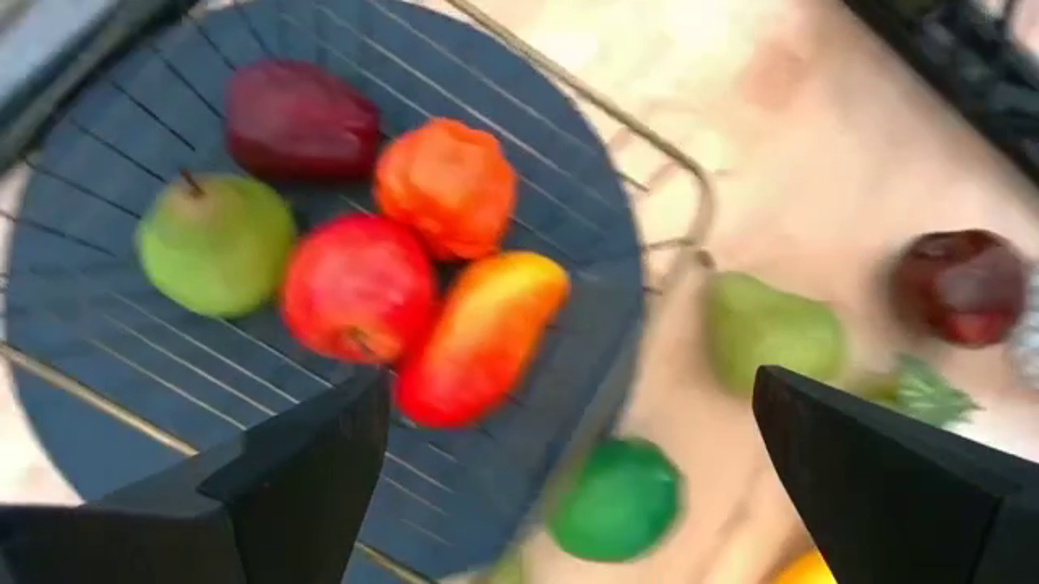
* **the dark red fruit seen at (958, 276) vs the green pear seen at (218, 226) nearer:** the green pear
* **object width the red apple seen at (359, 292):** 7.6 centimeters
* **the red apple seen at (359, 292) range from camera:** 26.0 centimeters
